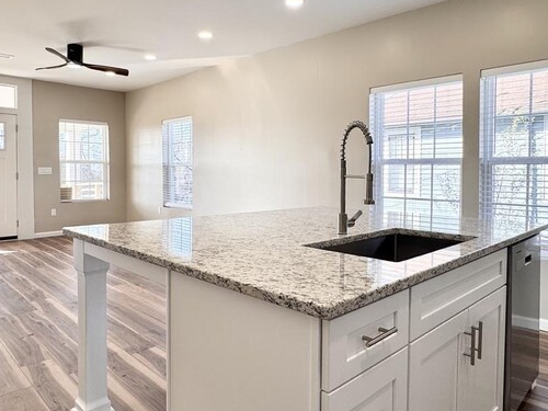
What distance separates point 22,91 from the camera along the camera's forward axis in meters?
6.27

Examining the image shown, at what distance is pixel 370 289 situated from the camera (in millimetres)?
973

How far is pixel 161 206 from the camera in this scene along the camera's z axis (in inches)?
273

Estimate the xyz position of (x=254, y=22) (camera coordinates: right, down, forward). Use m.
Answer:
(-0.20, -1.86, 3.92)

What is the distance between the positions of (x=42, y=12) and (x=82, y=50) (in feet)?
3.94

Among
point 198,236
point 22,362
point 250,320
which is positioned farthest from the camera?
point 22,362

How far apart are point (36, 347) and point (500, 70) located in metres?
4.03

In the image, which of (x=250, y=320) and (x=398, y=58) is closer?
(x=250, y=320)

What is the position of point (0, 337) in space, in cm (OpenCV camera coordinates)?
(-195, 93, 277)

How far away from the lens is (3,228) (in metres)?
6.29

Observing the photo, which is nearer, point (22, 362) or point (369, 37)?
point (22, 362)

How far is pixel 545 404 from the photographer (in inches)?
84.7

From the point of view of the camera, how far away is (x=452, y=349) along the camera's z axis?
1419 millimetres

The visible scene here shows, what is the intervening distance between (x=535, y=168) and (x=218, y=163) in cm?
387

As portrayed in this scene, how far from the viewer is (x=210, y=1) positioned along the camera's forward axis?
3.37 metres

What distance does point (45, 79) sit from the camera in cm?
639

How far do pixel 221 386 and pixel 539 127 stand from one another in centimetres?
318

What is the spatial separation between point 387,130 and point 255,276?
331 centimetres

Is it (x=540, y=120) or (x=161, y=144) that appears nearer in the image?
(x=540, y=120)

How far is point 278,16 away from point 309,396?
365 cm

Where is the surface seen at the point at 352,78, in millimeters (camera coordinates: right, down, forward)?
(818, -1339, 4143)

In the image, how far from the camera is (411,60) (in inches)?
147

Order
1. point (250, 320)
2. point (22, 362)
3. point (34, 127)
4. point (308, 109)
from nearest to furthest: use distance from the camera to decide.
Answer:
point (250, 320), point (22, 362), point (308, 109), point (34, 127)
